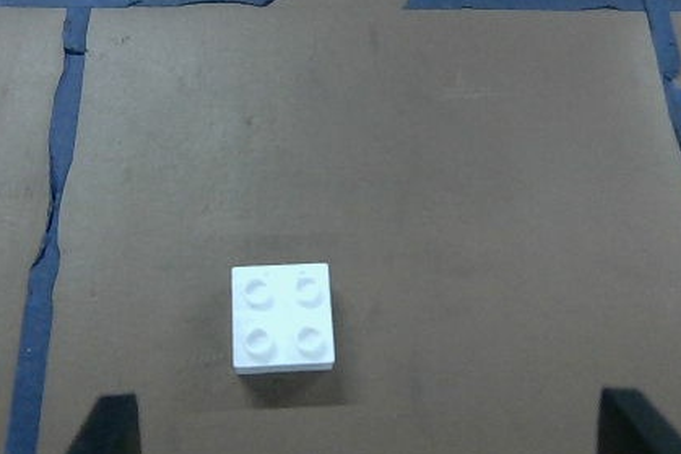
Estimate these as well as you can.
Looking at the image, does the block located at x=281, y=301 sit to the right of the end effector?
nope
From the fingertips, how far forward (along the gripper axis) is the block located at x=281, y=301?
3.2 inches
